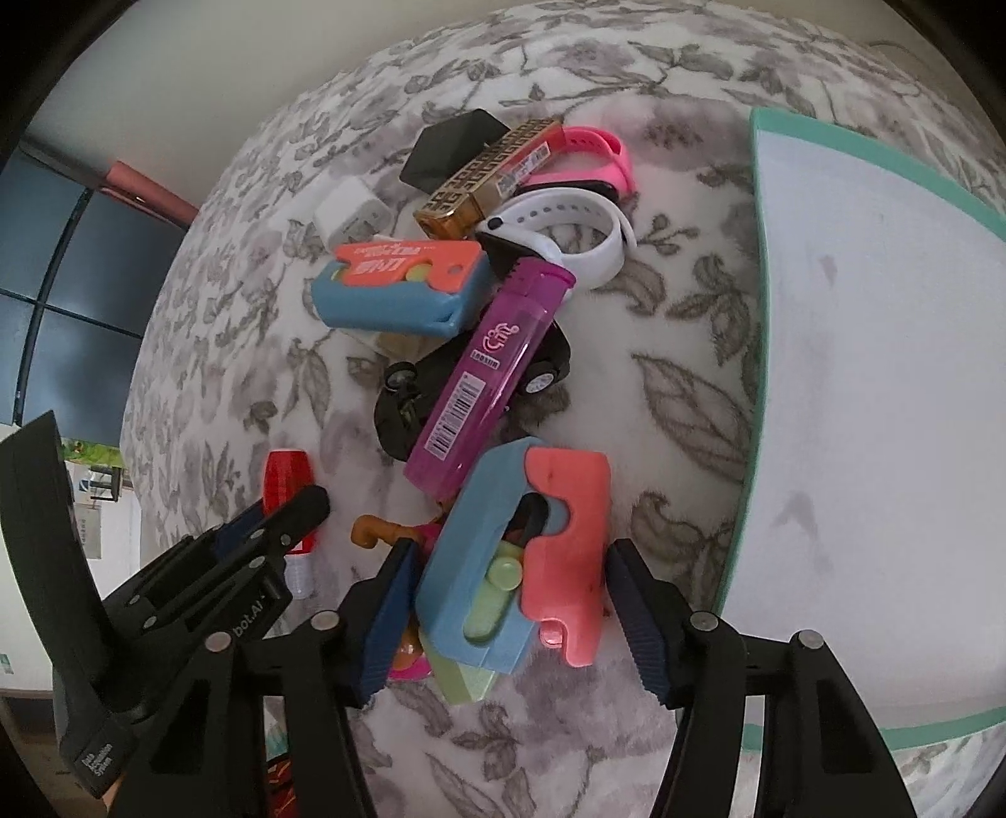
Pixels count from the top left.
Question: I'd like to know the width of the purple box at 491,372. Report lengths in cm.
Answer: 1.9 centimeters

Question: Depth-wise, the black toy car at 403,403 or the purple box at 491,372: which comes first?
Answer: the purple box

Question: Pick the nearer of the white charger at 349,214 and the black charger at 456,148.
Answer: the black charger

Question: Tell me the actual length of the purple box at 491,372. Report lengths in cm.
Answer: 7.9 centimeters

